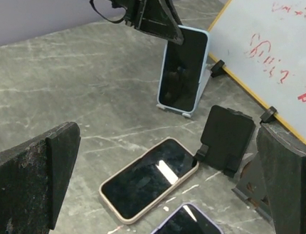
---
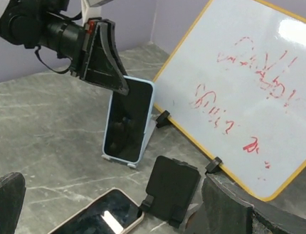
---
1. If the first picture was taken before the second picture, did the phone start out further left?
no
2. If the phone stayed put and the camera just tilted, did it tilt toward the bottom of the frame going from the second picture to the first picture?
yes
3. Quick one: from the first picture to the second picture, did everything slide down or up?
down
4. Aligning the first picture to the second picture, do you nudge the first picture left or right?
left
